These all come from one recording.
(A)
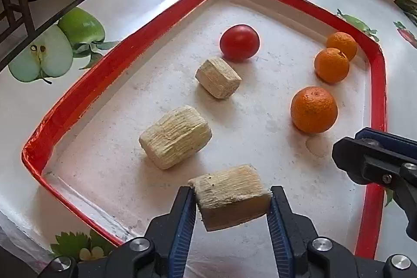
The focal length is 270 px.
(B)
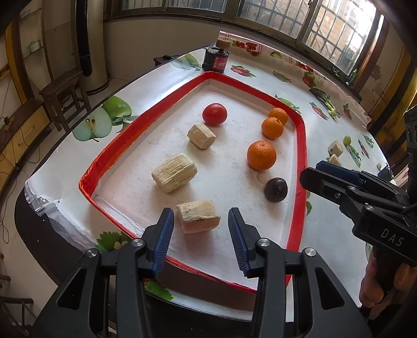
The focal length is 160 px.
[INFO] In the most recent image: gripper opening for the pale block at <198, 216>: 3.0 centimeters
